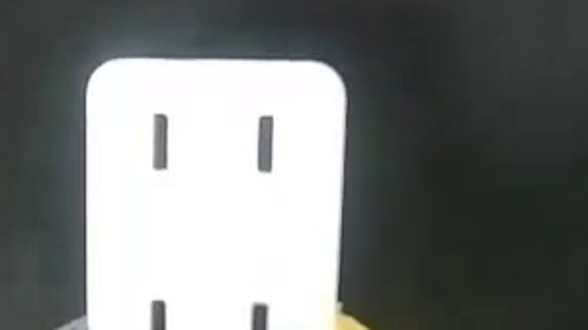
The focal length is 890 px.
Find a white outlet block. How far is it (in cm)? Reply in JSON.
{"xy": [215, 155], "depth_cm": 10.5}
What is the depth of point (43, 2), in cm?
12.2
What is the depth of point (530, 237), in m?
0.12
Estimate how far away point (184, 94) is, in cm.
10.4
